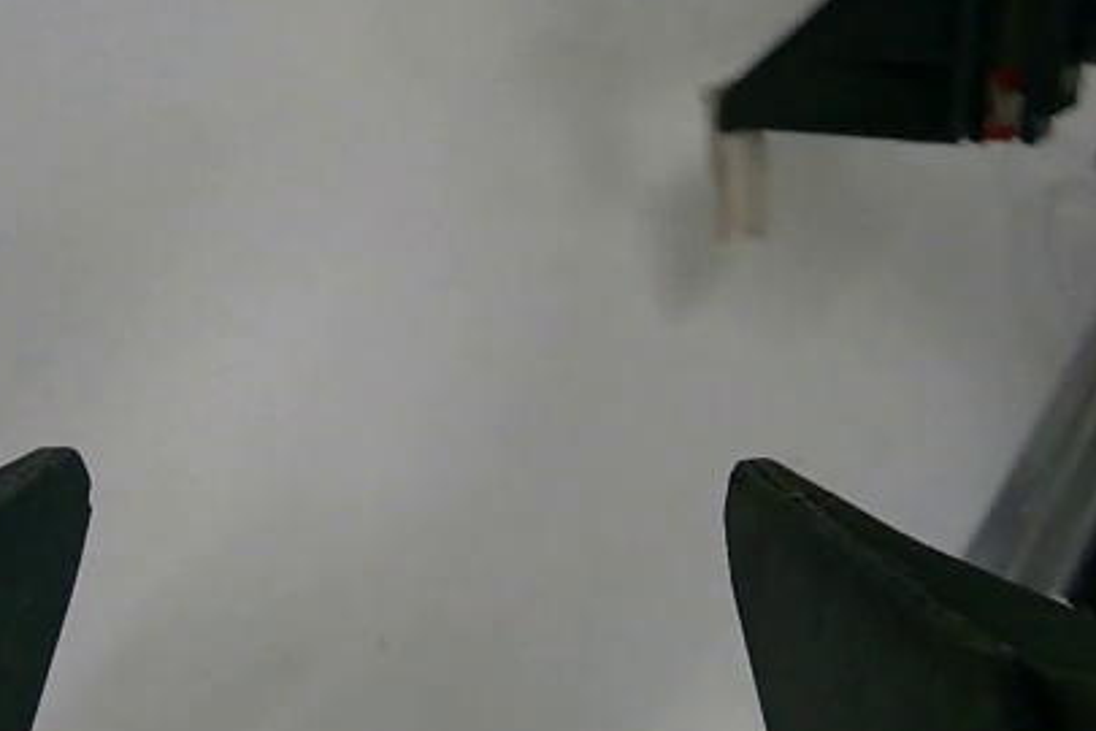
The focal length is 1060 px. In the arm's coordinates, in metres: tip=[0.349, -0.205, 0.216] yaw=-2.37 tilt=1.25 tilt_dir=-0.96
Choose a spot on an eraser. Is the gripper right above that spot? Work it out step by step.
Eraser: pixel (745, 188)
Going straight down, the gripper lands at: (142, 603)
Gap right in the picture: about 0.178 m
Gap up in the picture: about 0.142 m
Picture right, in the arm's axes = (cos(yaw), sin(yaw)) = (cos(-2.37), sin(-2.37)) = (-0.717, -0.697)
Picture up, in the arm's axes = (-sin(yaw), cos(yaw)) = (0.697, -0.717)
Move = gap right * picture right + gap up * picture up = 0.178 * (-0.717, -0.697) + 0.142 * (0.697, -0.717) = (-0.029, -0.226) m
Goal = tip + move = (0.349, -0.205) + (-0.029, -0.226) = (0.320, -0.431) m
Distance to move = sqrt((-0.029)^2 + (-0.226)^2) = 0.228 m
Lined up (within 0.02 m)? 0.228 >= 0.02, so no
